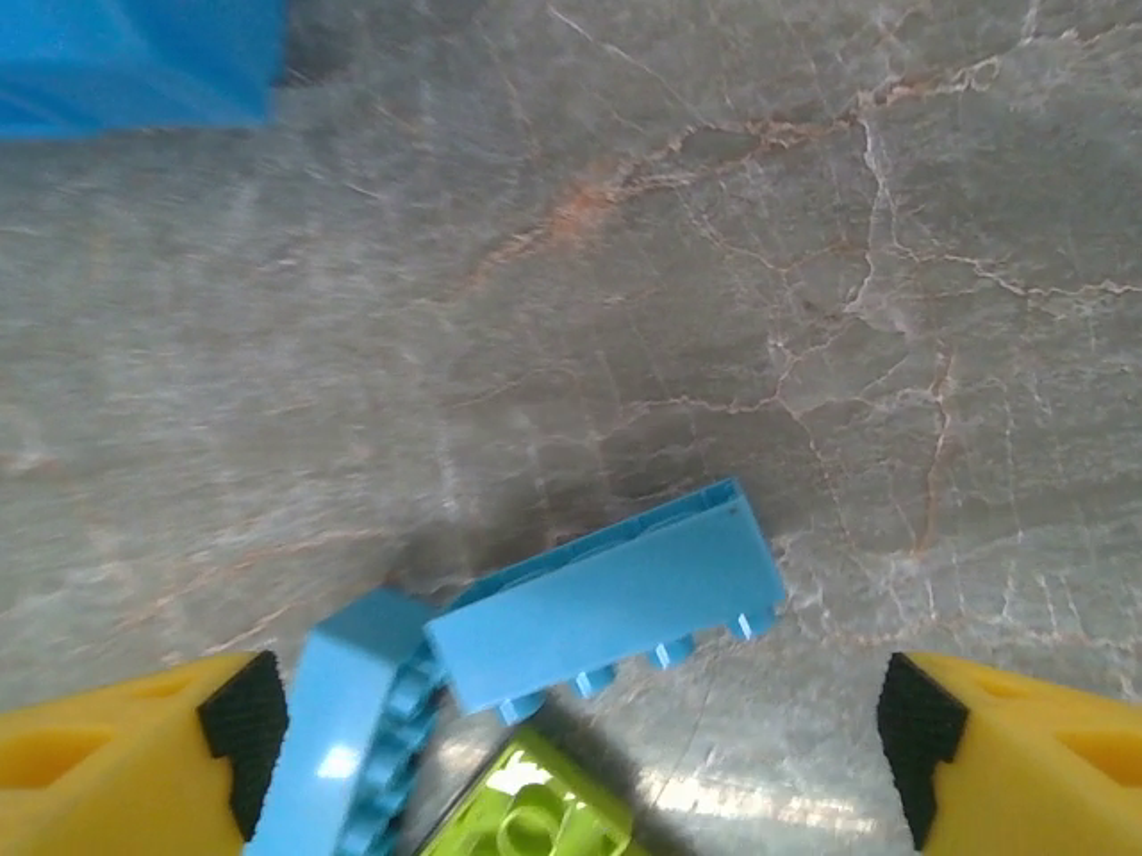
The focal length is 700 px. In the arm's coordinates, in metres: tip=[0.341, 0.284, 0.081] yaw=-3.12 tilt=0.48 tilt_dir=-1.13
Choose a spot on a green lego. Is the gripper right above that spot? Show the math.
Green lego: pixel (529, 803)
Where the gripper would land: (616, 617)
Error right in the picture ≈ -0.022 m
Error up in the picture ≈ -0.049 m
Picture right, in the arm's axes = (cos(yaw), sin(yaw)) = (cos(-3.12), sin(-3.12)) = (-1.000, -0.022)
Picture up, in the arm's axes = (-sin(yaw), cos(yaw)) = (0.022, -1.000)
Move = error right × picture right + error up × picture up = -0.022 × (-1.000, -0.022) + (-0.049) × (0.022, -1.000) = (0.021, 0.049) m
Goal = tip + move = (0.341, 0.284) + (0.021, 0.049) = (0.362, 0.333) m
Length of the move = √(0.021² + 0.049²) = 0.053 m
Lined up (within 0.02 m)? 0.053 ≥ 0.02, so no
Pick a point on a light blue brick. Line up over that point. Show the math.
Light blue brick: pixel (684, 569)
Where the gripper would land: (616, 617)
Error right in the picture ≈ 0.012 m
Error up in the picture ≈ 0.009 m
Picture right, in the arm's axes = (cos(yaw), sin(yaw)) = (cos(-3.12), sin(-3.12)) = (-1.000, -0.022)
Picture up, in the arm's axes = (-sin(yaw), cos(yaw)) = (0.022, -1.000)
Move = error right × picture right + error up × picture up = 0.012 × (-1.000, -0.022) + 0.009 × (0.022, -1.000) = (-0.012, -0.009) m
Goal = tip + move = (0.341, 0.284) + (-0.012, -0.009) = (0.329, 0.275) m
Length of the move = √((-0.012)² + (-0.009)²) = 0.015 m
Already lined up (within 0.02 m)? 0.015 < 0.02, so yes
